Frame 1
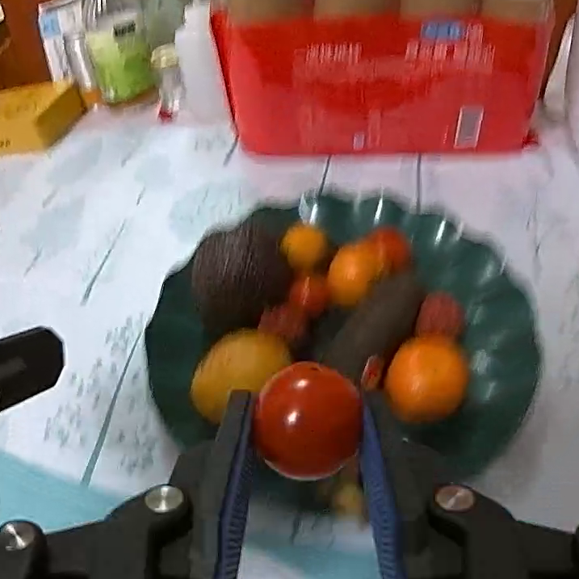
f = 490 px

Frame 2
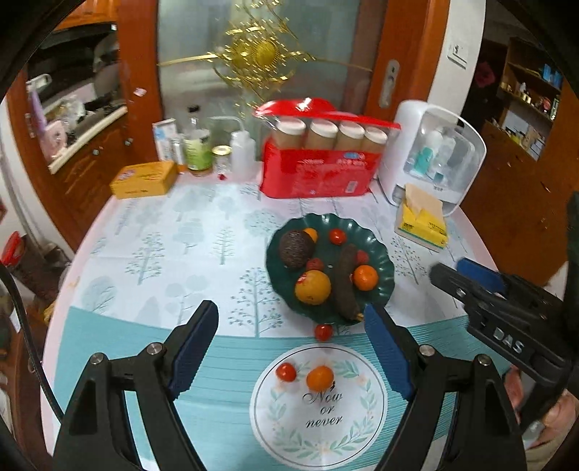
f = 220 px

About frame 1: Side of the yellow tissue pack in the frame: left.
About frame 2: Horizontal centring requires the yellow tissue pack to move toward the left.
